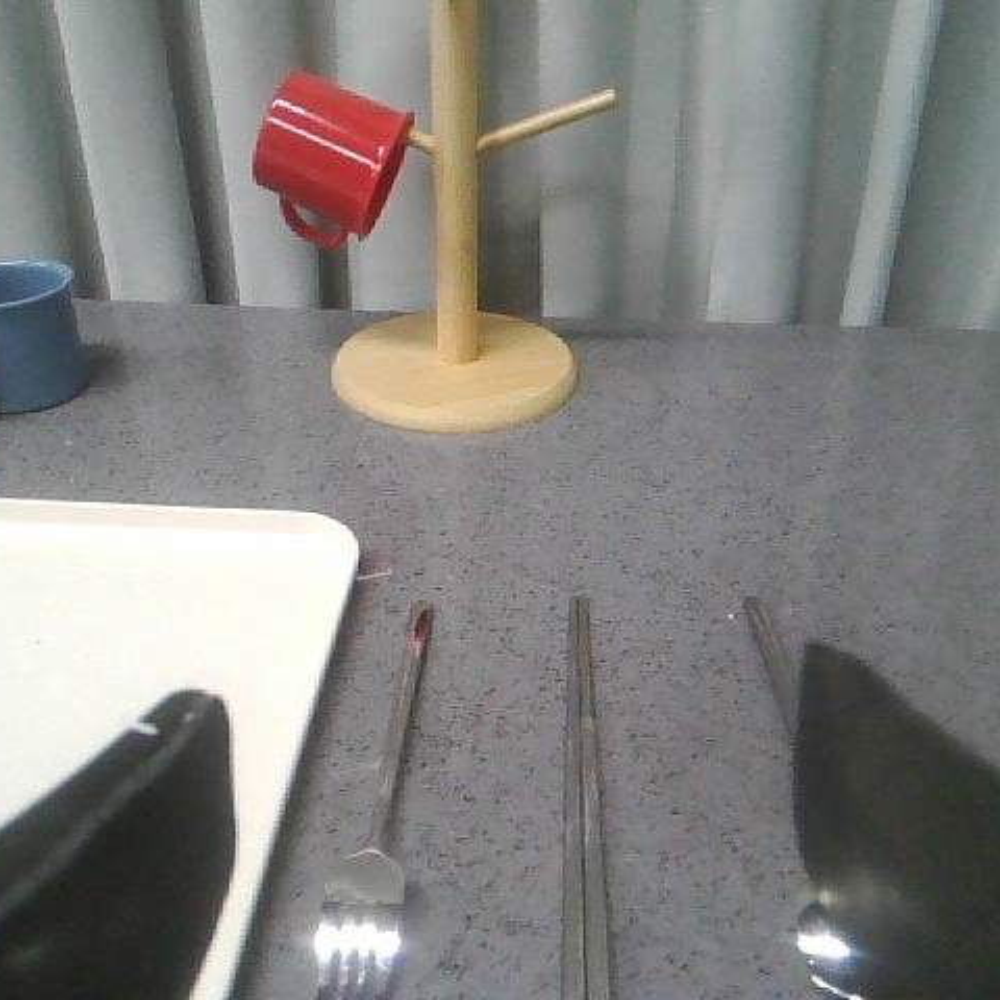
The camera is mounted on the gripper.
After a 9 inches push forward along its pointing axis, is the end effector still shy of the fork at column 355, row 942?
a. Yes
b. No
b
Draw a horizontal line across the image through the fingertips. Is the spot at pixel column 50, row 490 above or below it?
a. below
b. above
b
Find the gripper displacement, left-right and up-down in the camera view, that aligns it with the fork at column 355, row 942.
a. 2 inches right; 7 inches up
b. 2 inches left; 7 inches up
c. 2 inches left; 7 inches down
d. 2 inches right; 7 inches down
c
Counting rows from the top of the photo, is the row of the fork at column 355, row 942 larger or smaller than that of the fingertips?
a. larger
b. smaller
a
